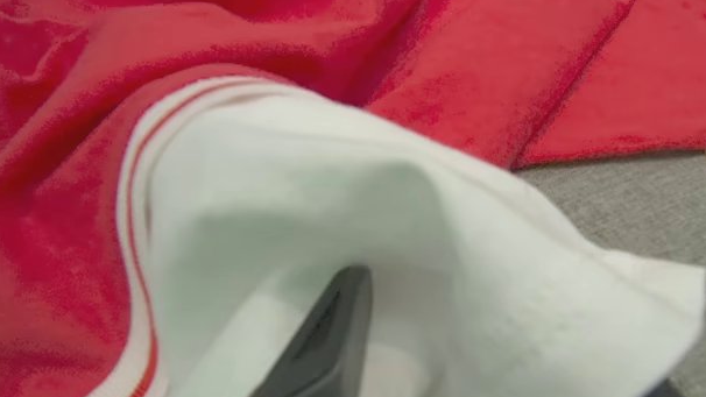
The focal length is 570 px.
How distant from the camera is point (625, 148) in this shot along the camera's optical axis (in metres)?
0.169

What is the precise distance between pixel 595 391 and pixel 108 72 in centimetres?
12.5

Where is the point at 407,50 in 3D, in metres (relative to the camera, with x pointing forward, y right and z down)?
(0.201, 0.019, -0.051)

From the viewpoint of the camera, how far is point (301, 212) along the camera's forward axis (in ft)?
0.292

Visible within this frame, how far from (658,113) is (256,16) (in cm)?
13.9

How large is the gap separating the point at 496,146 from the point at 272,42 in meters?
0.067

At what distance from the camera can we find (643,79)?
0.645 feet

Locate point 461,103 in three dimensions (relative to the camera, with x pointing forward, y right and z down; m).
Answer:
(0.173, 0.033, -0.029)

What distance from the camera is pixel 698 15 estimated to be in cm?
23.0

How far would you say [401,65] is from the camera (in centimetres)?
19.2

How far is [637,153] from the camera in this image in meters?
0.174

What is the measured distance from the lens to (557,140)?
0.174m

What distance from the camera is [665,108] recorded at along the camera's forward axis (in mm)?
183

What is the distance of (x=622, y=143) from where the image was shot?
6.69 inches

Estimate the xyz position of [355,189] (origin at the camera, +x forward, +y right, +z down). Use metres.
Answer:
(0.087, 0.001, -0.001)

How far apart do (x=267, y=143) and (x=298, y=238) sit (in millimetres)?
15

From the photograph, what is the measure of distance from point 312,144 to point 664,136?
13.4 cm
